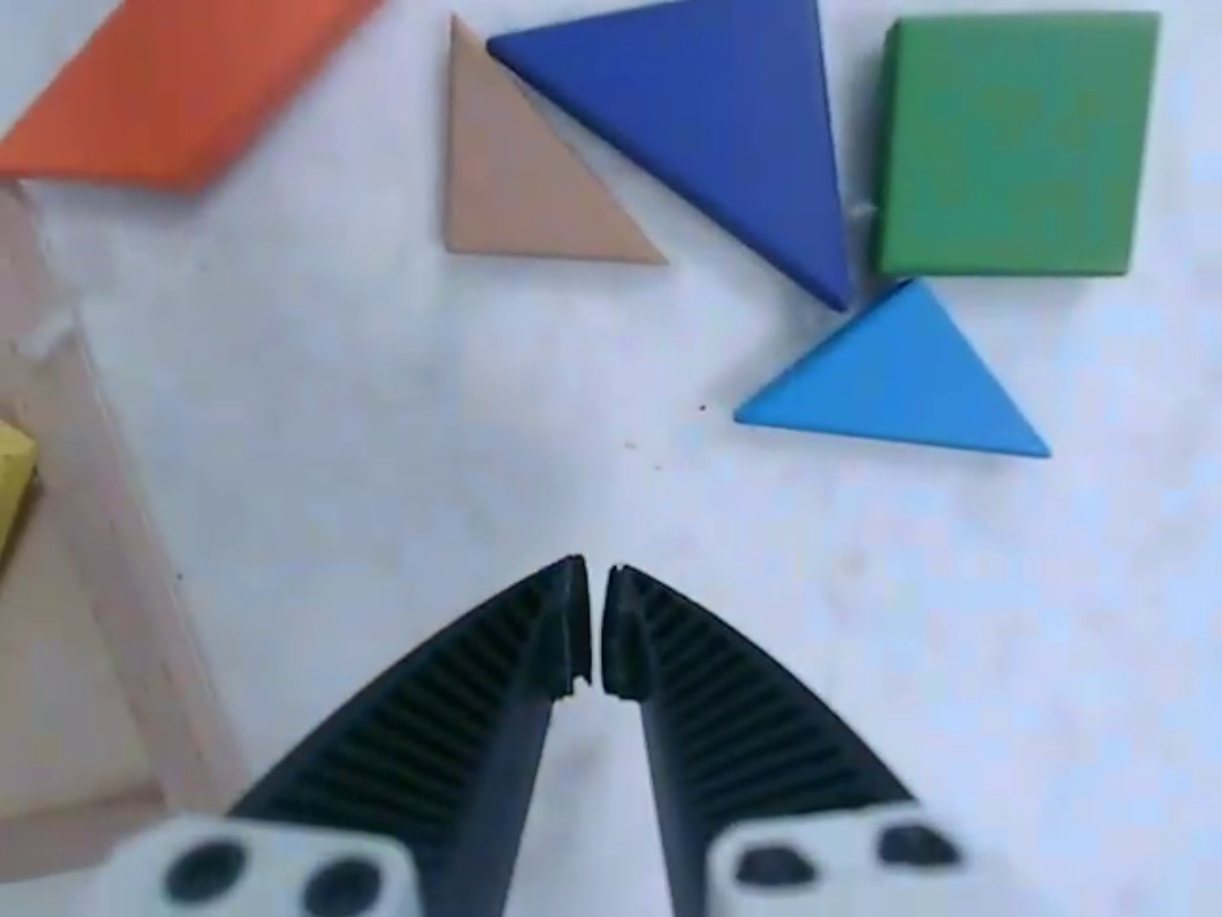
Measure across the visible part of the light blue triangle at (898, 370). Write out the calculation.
Physical size ≈ 2.4 cm
Opposite edges: (891, 439), (909, 282)
Size in pixels = √((909 − 891)² + (439 − 282)²) = 158 px
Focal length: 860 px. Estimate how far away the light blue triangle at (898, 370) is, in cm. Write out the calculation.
Distance from the camera = focal length × physical size ÷ size in pixels = 860 × 2.4 ÷ 158 = 13.1 cm
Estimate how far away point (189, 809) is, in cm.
15.6
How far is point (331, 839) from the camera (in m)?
0.075
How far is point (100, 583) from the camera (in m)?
0.150
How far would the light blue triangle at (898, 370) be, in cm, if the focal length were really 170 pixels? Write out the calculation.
Distance from the camera = focal length × physical size ÷ size in pixels = 170 × 2.4 ÷ 158 = 2.6 cm
